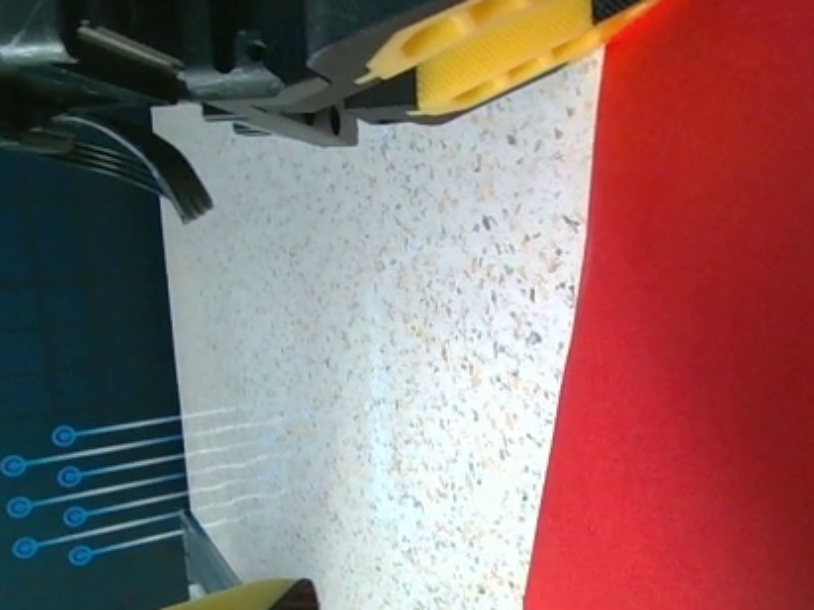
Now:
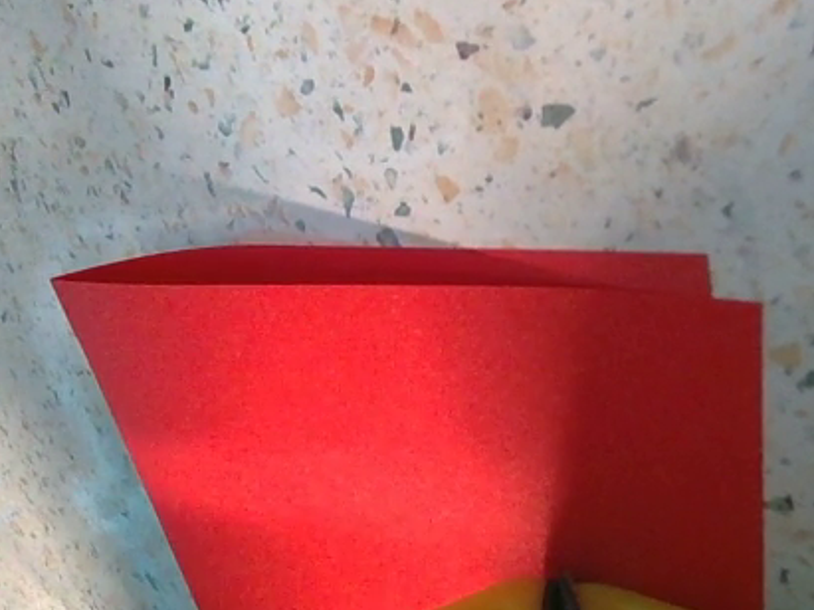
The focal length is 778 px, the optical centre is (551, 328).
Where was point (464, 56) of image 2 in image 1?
out of view
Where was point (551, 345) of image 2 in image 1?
out of view
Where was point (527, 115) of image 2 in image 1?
out of view
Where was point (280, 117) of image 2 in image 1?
out of view
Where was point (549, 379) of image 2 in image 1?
out of view
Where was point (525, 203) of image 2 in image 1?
out of view
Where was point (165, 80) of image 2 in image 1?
out of view
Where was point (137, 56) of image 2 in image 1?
out of view
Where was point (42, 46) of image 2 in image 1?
out of view
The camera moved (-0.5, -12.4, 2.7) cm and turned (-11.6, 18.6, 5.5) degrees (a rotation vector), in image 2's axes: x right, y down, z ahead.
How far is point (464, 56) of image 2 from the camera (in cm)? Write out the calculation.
Same point in image 1: out of view, so can't triangulate
Estimated depth ~ 7.6 cm
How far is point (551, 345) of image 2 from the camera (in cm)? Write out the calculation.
Same point in image 1: out of view, so can't triangulate
Estimated depth ~ 7.8 cm
